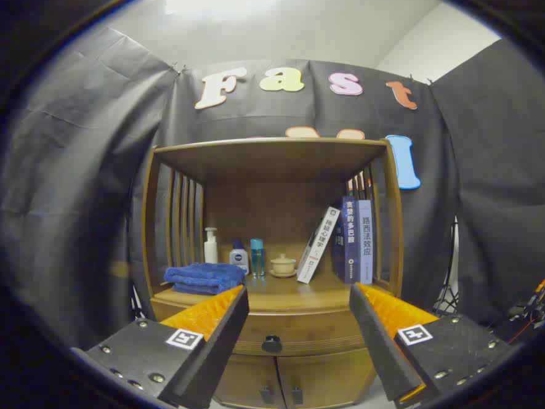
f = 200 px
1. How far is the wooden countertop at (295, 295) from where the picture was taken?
41.1 cm.
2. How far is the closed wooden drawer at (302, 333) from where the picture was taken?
30.5 cm.
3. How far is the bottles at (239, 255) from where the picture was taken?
62.4 cm.
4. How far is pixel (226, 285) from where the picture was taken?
40.0 cm.
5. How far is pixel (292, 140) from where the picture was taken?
39.5 cm.
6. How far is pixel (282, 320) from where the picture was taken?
31.3 cm.
